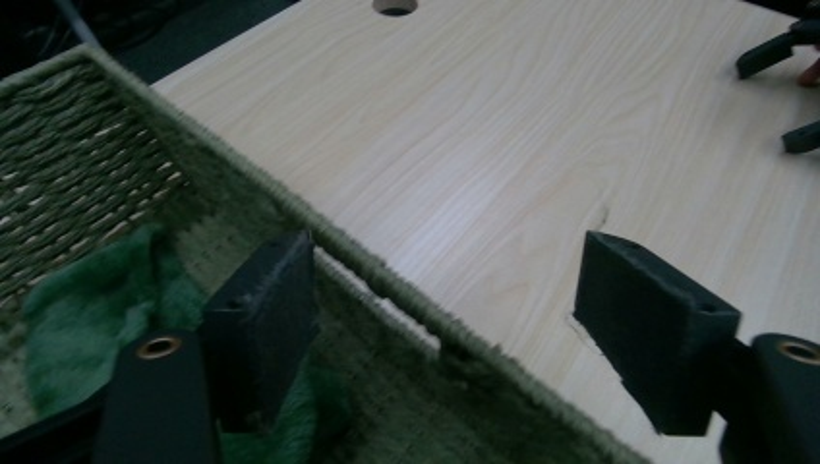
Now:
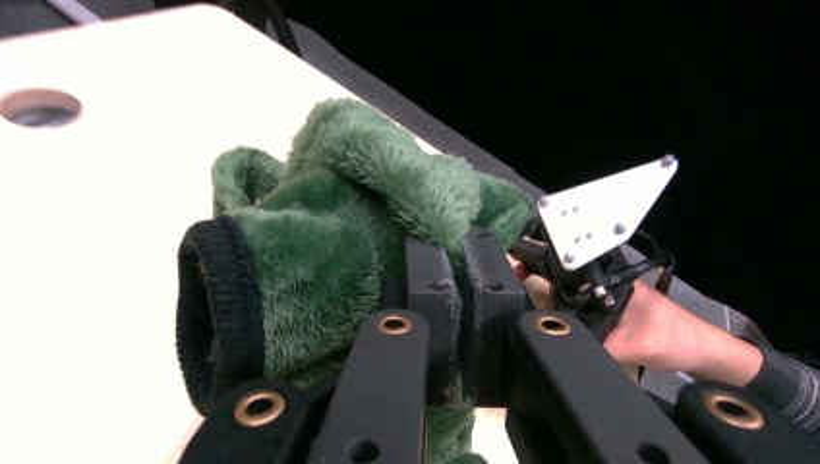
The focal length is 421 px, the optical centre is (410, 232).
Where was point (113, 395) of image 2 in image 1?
[512, 156]
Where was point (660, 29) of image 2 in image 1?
out of view
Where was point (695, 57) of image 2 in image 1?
out of view
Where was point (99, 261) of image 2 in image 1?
[470, 87]
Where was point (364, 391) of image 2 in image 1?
on the gripper
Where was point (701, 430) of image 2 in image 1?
on the gripper
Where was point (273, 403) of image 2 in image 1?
on the gripper
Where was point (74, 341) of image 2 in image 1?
[477, 128]
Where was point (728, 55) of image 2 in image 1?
out of view
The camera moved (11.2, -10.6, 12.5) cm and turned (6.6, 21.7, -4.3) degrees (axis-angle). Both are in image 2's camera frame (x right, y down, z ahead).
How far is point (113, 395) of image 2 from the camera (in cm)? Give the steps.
In image 1: (512, 156)
Lens distortion: small
Corrected for the turn = (512, 156) rotated by (-6.6, -21.7, 4.3) degrees = (353, 208)
Disparity in x = 353 − 113 = 240 px
Pixels from centre = 353 − 410 = -57 px
Depth = (focal length × move right − pixels from centre × move ahead) ÷ disparity = (421 × 11.2 − (-57) × 12.5) ÷ 240 = (4715.2 − (-712.5)) ÷ 240 = 5427.7 ÷ 240 = 22.6 cm
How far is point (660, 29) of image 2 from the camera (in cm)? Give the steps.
In image 1: out of view, so can't triangulate
Estimated depth ≈ 82.8 cm
